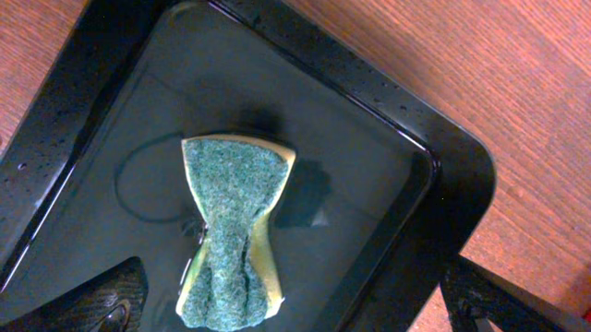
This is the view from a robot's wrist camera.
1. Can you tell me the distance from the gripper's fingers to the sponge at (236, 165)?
2.3in
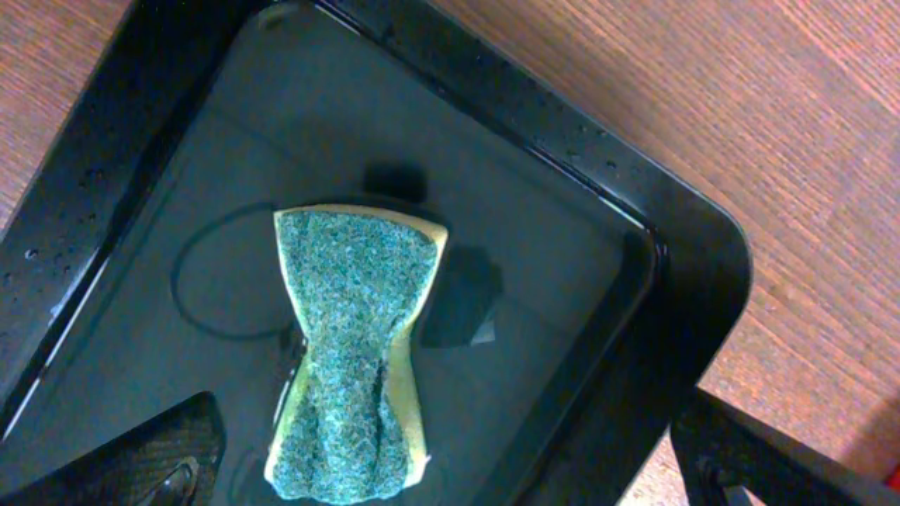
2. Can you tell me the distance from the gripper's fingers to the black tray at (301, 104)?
4.5in
